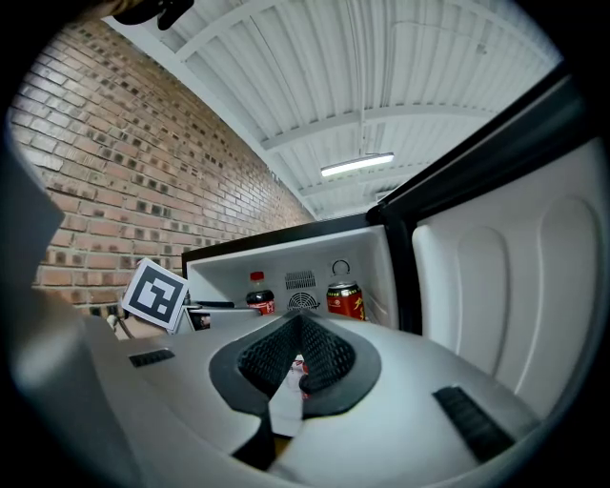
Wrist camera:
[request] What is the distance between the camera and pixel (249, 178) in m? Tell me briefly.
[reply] That's 1.21 m.
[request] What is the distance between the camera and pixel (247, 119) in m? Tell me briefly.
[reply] That's 1.23 m.
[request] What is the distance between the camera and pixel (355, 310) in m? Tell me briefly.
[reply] That's 0.22 m.
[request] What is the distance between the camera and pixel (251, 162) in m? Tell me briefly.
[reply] That's 1.27 m.
